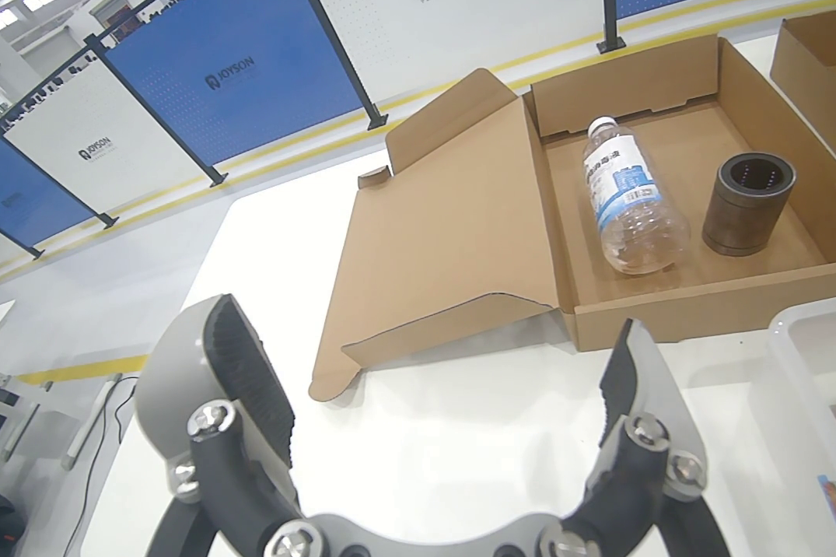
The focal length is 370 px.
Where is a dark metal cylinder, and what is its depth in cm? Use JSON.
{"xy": [746, 202], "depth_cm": 26.4}
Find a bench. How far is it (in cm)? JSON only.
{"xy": [487, 401], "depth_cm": 32.0}
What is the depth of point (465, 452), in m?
0.304
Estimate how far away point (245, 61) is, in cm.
228.7
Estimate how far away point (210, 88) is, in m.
2.446
